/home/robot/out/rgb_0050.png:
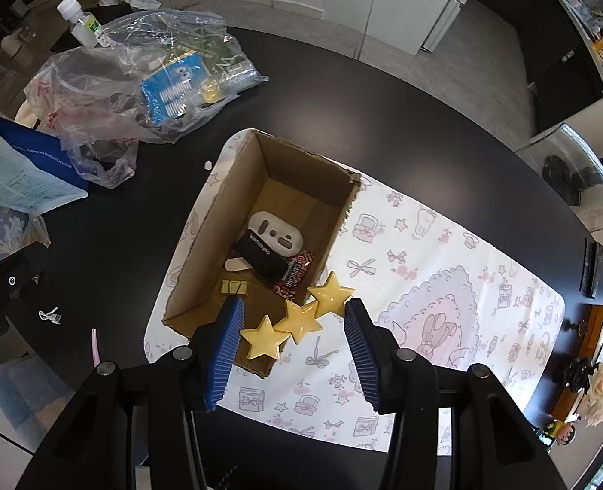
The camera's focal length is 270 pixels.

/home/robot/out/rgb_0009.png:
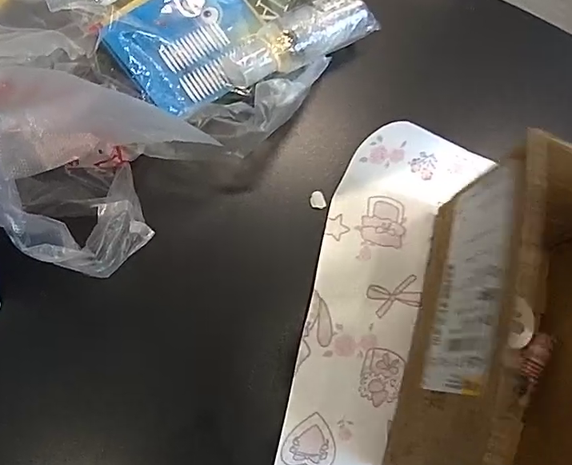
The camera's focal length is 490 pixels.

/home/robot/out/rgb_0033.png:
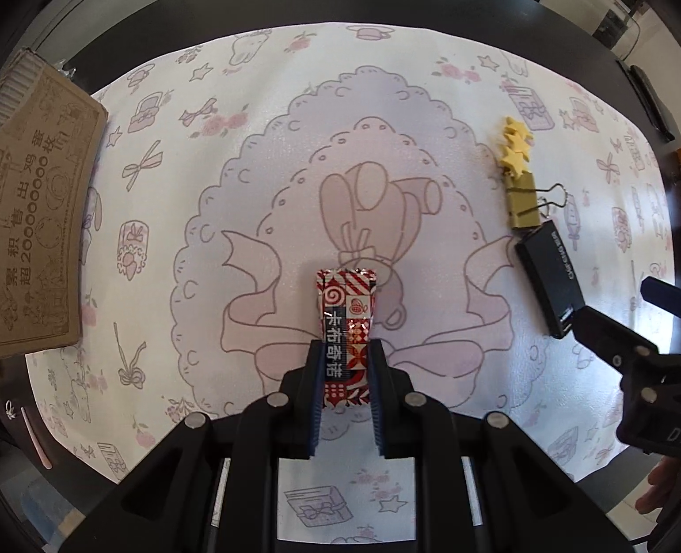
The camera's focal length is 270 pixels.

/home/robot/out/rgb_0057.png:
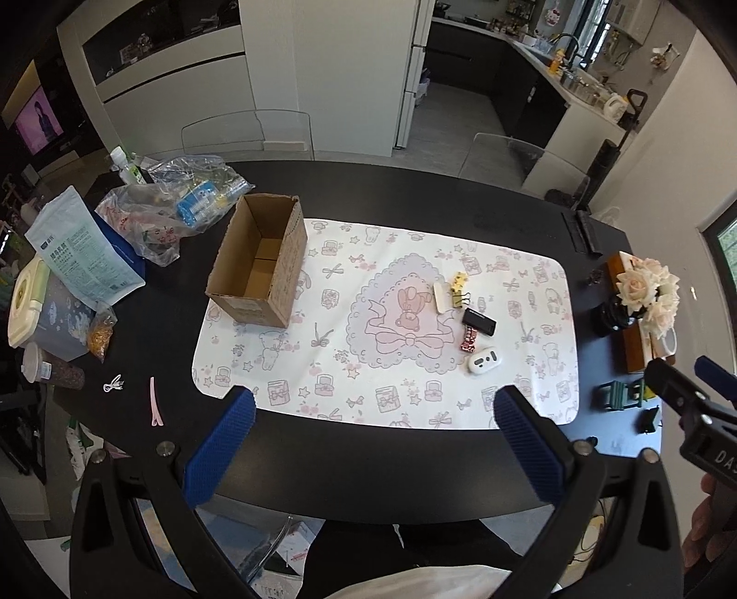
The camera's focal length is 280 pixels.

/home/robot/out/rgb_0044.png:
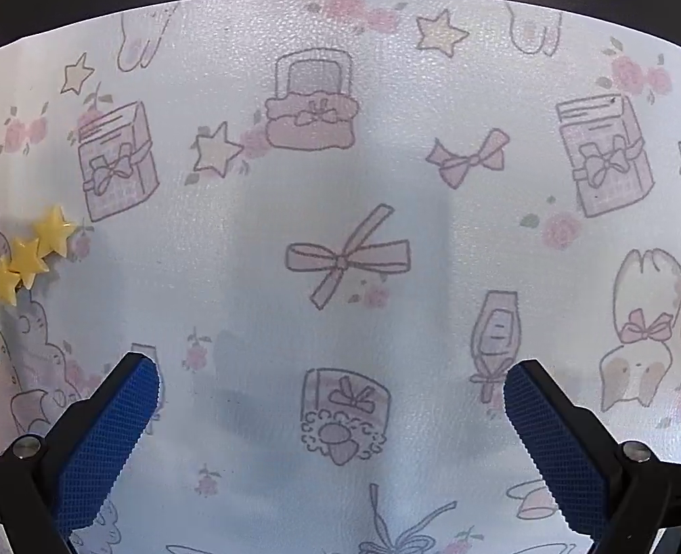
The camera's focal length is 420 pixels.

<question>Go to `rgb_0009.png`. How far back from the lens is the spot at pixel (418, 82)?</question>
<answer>15.3 inches</answer>
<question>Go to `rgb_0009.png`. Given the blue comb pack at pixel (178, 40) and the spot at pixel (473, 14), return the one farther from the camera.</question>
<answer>The spot at pixel (473, 14)</answer>
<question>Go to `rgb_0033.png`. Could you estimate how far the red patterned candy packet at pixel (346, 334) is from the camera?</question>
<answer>4.6 inches</answer>
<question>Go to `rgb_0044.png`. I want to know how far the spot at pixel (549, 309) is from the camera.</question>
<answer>4.9 inches</answer>
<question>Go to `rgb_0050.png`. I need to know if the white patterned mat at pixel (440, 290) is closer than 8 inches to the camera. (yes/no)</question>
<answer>No</answer>
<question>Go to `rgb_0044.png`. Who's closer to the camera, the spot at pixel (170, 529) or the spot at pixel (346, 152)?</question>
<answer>The spot at pixel (346, 152)</answer>
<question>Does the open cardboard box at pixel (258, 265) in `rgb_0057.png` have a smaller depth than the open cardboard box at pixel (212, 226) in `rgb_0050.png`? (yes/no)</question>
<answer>No</answer>
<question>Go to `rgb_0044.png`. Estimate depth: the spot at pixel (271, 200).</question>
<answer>5.0 inches</answer>
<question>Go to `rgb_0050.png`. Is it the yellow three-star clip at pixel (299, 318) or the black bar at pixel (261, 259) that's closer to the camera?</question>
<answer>The yellow three-star clip</answer>
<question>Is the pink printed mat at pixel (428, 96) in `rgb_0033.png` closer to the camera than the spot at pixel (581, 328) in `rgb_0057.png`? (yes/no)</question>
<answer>Yes</answer>
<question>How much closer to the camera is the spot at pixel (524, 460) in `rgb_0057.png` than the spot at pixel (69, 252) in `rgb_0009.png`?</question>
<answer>6.7 inches</answer>
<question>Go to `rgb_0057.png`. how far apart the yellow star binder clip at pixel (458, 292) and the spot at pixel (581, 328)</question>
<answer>13.3 inches</answer>
